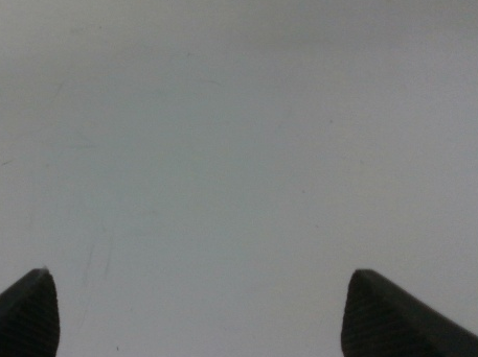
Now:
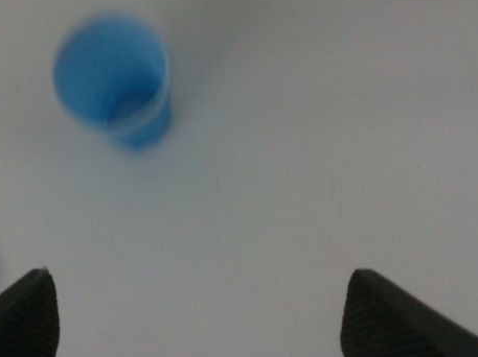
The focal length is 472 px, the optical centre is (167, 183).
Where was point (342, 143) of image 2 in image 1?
out of view
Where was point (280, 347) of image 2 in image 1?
[214, 29]
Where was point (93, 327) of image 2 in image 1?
[22, 18]
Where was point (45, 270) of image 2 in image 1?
on the gripper
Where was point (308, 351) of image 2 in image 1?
[241, 31]
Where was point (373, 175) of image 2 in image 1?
out of view
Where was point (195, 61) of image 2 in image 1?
out of view
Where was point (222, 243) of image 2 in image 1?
out of view
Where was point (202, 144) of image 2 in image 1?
out of view
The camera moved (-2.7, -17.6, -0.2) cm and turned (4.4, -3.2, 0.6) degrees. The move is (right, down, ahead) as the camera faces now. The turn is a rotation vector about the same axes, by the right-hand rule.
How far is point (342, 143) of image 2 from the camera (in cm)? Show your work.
In image 1: out of view, so can't triangulate
Depth ≈ 32.3 cm
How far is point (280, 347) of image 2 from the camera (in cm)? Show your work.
In image 1: (214, 29)
Lens distortion: small
Without the rotation = (214, 29) rotated by (-4.4, 3.2, -0.6) degrees = (238, 67)
Parallax in y = 67 - 347 = -280 px
Pixels from centre = 67 - 183 = -116 px
Depth = (focal length × move down - pixels from centre × move ahead) / parallax = (472 × (-17.6) - (-116) × (-0.2)) / (-280) = (-8307.2 - 23.2) / (-280) = -8330.4 / (-280) = 29.8 cm
